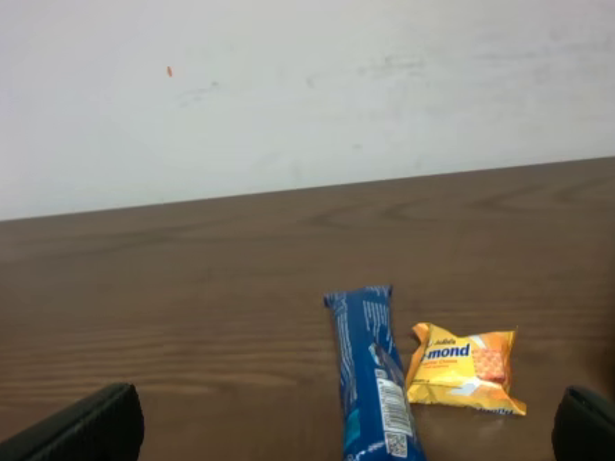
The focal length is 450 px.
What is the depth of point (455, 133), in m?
0.584
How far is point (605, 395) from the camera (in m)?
0.284
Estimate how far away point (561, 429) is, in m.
0.093
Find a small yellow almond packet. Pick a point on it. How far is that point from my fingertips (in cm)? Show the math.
Where the fingertips would meet: pixel (339, 409), depth ~ 9.5 cm
Small yellow almond packet: pixel (459, 368), depth ~ 27.8 cm
Forward = object depth - fingertip depth = 27.8 - 9.5 = 18.3 cm
Right of the fingertips ~ 7.2 cm
Down from the fingertips ~ 4.0 cm
Straight-line distance = sqrt(forward**2 + right**2 + down**2) = sqrt(18.3**2 + 7.2**2 + 4.0**2) = 20.1 cm
